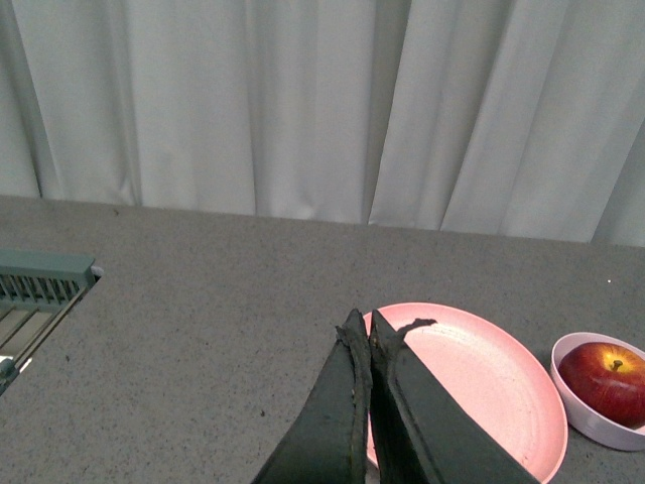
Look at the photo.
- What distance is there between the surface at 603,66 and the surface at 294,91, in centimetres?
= 43.8
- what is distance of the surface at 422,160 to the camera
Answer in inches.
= 25.8
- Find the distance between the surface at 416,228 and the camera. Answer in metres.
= 0.719
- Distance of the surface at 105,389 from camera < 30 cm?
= No.
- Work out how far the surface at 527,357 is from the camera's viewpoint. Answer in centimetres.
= 42.9
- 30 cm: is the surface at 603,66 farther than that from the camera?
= Yes.
